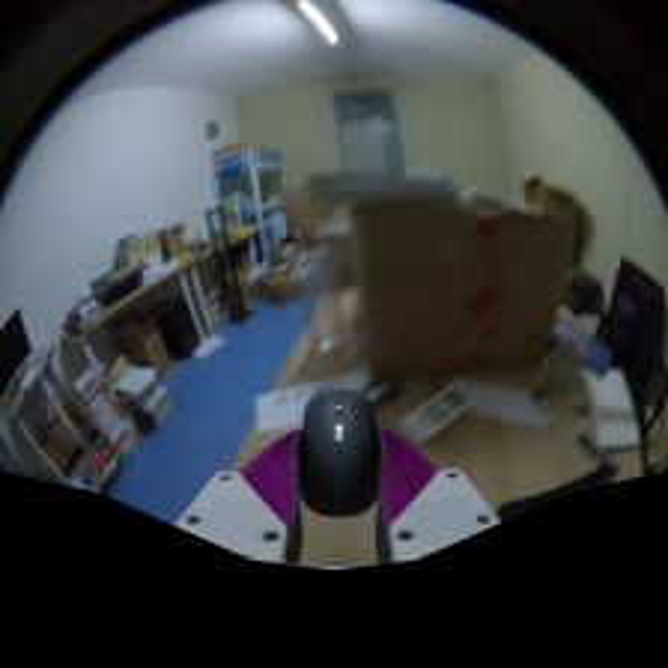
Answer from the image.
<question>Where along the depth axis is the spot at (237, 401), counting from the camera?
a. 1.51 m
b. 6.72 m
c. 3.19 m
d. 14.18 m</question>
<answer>a. 1.51 m</answer>
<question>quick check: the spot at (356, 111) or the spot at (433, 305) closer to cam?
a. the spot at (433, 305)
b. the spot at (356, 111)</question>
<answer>a. the spot at (433, 305)</answer>
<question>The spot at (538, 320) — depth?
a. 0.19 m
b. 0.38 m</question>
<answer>b. 0.38 m</answer>
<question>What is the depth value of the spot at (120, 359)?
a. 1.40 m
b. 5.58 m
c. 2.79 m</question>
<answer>a. 1.40 m</answer>
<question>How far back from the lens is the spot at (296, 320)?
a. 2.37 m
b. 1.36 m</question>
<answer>a. 2.37 m</answer>
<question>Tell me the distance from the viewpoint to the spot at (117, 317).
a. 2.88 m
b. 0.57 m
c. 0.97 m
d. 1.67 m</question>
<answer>d. 1.67 m</answer>
